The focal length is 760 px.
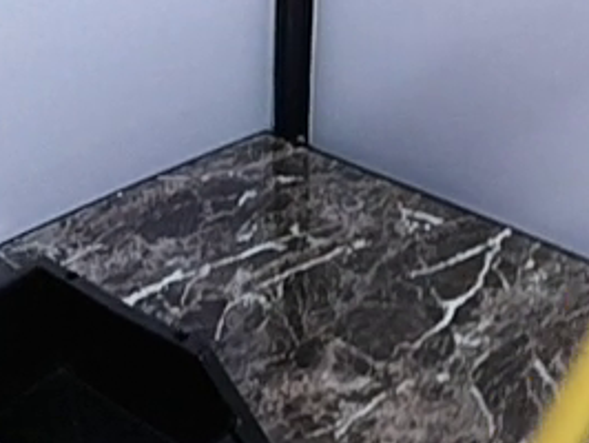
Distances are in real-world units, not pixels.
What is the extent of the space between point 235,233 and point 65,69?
0.211 meters

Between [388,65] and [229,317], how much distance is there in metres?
0.354

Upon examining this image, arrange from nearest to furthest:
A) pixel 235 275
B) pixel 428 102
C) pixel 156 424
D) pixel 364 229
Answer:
pixel 156 424 → pixel 235 275 → pixel 364 229 → pixel 428 102

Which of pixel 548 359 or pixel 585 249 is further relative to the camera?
pixel 585 249

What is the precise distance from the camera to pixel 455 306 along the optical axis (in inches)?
20.84

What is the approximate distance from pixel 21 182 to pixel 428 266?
0.358 m

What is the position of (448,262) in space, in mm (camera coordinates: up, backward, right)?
(-31, -578, 119)

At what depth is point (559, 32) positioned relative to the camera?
60.9cm

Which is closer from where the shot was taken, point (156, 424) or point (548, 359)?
point (156, 424)

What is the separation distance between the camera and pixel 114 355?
0.417 metres

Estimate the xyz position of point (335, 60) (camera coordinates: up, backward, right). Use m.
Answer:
(0.173, -0.808, 0.042)

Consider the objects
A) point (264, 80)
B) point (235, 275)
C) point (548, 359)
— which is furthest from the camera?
point (264, 80)

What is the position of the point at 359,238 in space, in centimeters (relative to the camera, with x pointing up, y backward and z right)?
(-1.3, -61.2, 5.3)

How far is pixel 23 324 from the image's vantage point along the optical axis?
17.05 inches

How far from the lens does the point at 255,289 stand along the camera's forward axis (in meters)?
0.550

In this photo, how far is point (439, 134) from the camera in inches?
29.18

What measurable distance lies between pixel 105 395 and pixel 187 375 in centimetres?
9.7

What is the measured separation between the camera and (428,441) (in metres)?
0.414

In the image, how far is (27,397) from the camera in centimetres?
44.7

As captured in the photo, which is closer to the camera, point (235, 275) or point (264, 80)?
point (235, 275)

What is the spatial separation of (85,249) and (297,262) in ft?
0.569

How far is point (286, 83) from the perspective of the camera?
2.729ft

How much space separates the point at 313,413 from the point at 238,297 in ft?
0.420
